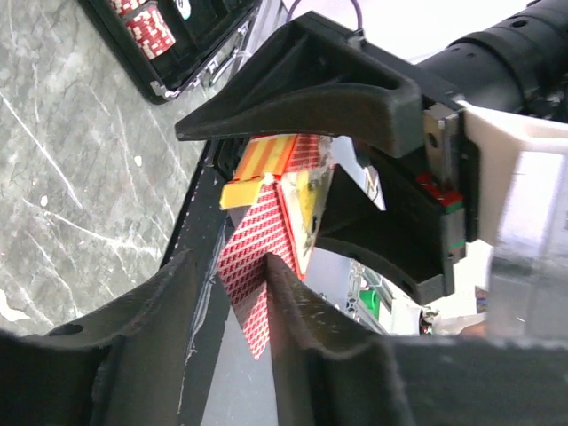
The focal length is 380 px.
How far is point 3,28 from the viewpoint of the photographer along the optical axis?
268 millimetres

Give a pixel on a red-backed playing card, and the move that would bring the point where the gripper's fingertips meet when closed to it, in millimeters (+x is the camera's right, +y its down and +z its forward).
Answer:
(252, 257), offset (10, -3, -15)

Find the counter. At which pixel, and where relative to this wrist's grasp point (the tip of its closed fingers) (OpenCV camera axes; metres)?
(3,132), offset (-0.187, -0.078, 0.114)

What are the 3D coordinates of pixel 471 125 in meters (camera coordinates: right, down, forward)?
(0.060, -0.028, 0.129)

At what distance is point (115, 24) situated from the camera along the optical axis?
33.0cm

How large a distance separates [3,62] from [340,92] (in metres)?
0.28

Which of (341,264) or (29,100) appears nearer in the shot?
(29,100)

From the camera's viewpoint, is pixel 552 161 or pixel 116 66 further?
pixel 116 66

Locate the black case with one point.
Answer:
(172,44)

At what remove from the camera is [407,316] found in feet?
3.81

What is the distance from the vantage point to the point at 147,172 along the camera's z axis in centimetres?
38.2

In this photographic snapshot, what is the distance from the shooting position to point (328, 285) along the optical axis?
0.75 meters

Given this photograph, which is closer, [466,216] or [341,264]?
[466,216]

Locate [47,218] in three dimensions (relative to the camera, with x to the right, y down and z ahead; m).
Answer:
(-0.188, 0.005, 0.286)

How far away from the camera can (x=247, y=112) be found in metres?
0.16

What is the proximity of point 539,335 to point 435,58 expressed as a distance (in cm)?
11.9

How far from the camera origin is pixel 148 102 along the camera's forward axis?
1.281ft

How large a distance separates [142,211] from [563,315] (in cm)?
34.7

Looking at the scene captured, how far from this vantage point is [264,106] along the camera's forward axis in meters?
0.15

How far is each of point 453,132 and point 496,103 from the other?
4.0cm
